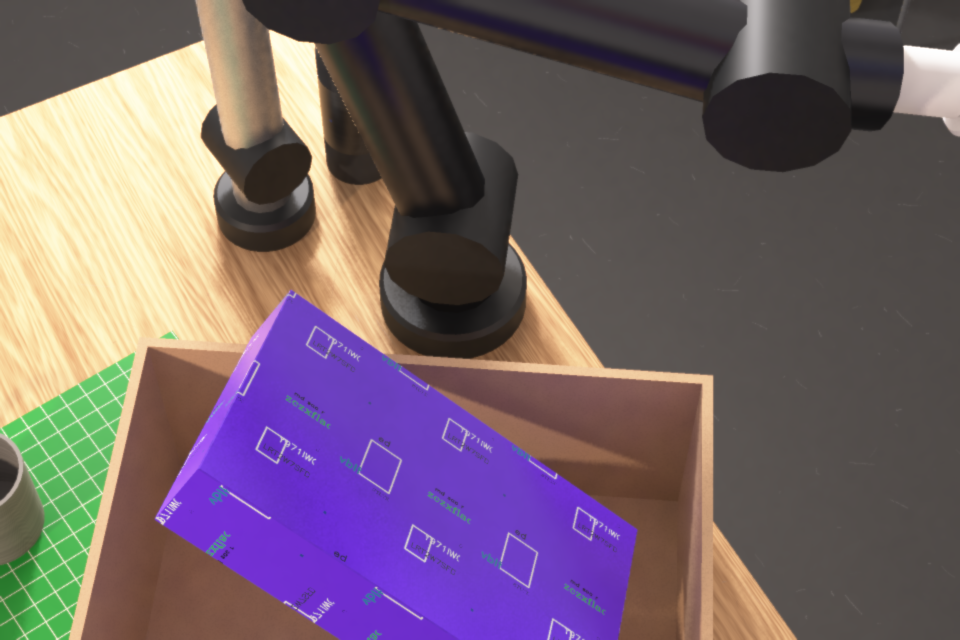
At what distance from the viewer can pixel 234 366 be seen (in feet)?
3.923

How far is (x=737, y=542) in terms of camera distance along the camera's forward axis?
2211 millimetres

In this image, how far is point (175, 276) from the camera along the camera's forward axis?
4.688 feet

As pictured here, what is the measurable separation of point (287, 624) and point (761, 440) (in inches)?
46.41

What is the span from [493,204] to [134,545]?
0.367m

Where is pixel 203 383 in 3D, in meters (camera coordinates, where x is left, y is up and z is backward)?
(0.198, -0.046, -1.217)

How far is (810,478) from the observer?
2.266 metres

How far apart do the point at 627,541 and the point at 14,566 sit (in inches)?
18.37

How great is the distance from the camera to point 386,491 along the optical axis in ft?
3.411

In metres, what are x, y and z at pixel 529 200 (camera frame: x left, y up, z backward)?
(-0.074, 0.178, -2.536)

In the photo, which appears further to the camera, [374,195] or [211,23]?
[374,195]

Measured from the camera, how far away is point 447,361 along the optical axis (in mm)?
1177

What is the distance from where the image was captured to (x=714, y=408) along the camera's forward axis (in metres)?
2.328

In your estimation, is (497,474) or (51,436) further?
(51,436)

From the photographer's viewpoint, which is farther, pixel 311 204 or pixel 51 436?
pixel 311 204

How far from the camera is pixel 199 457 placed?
984 mm

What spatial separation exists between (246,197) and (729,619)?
0.507 m
